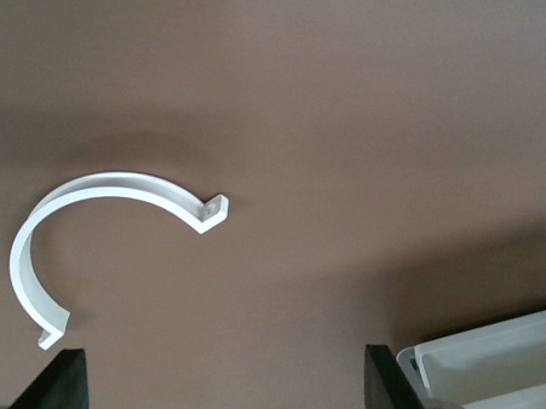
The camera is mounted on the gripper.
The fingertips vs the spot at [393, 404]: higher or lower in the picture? Higher
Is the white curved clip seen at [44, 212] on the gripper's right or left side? Left
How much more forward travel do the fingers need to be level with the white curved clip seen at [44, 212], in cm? 16.6 centimeters
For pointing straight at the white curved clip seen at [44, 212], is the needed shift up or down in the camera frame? Up
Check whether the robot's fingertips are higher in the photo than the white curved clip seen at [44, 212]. No
